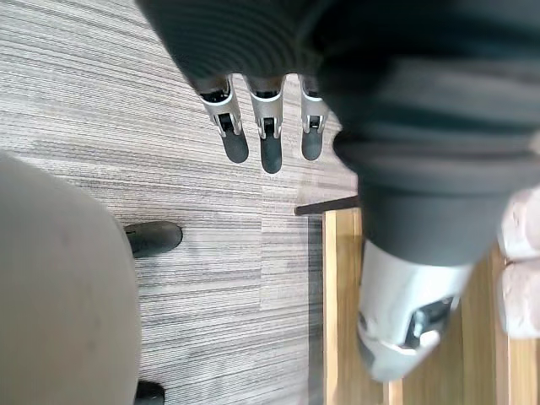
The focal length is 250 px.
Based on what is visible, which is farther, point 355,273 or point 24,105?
point 355,273

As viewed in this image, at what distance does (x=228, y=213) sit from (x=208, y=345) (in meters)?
0.297

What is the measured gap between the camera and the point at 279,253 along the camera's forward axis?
661 mm

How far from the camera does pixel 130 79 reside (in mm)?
517

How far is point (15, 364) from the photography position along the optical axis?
10.9 centimetres

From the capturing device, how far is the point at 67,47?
0.470 meters

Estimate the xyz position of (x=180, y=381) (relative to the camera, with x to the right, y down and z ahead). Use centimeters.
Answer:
(-20.4, 35.8, 53.1)

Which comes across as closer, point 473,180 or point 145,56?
point 473,180

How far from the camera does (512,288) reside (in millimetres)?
284

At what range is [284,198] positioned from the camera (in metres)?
0.678

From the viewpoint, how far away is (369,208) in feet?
0.217

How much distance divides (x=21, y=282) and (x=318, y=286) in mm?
663

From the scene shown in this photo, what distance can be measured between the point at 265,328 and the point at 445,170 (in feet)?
2.147

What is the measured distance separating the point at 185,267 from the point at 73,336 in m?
0.421

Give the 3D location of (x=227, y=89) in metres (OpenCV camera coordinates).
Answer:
(-0.019, -0.046, 0.097)

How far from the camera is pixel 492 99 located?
0.045m

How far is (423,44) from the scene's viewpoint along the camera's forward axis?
0.044 metres

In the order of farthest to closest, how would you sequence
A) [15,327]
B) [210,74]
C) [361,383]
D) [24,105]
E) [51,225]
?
[361,383] → [24,105] → [51,225] → [15,327] → [210,74]

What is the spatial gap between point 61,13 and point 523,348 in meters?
0.894

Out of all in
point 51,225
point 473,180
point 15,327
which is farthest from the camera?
point 51,225

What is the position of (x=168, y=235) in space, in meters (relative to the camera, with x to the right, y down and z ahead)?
(-0.217, 0.051, 0.505)

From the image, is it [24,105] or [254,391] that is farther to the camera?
[254,391]

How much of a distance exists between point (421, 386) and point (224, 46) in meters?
0.582
